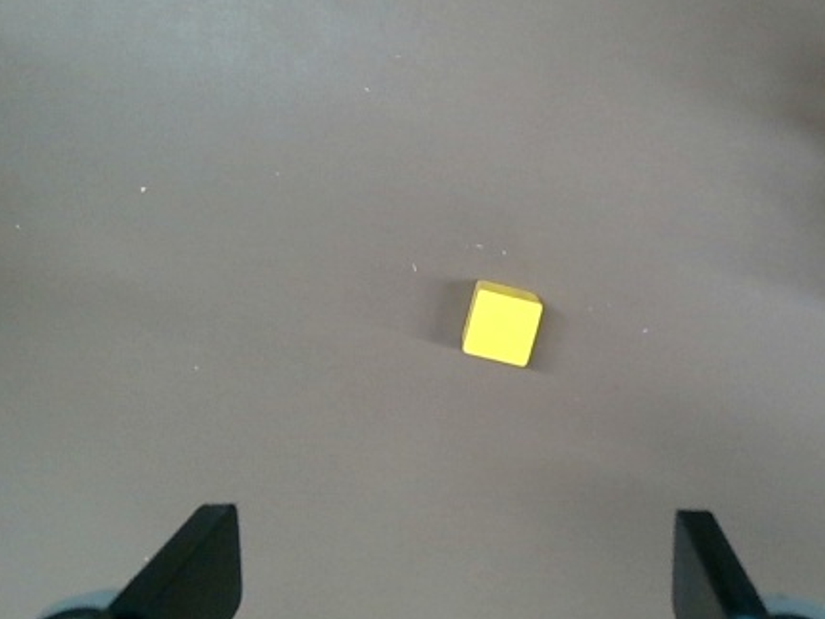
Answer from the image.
How far are the tips of the gripper jaws from the yellow block?
a. 5 inches b. 3 inches c. 9 inches d. 15 inches
d
